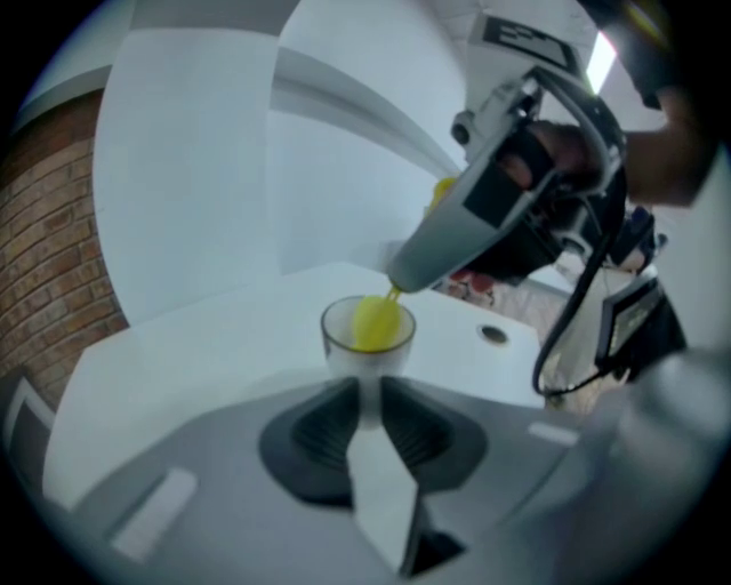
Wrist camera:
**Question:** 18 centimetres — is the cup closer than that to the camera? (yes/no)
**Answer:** yes

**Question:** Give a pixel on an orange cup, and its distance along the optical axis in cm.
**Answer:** I don't see the orange cup anywhere in the frame.

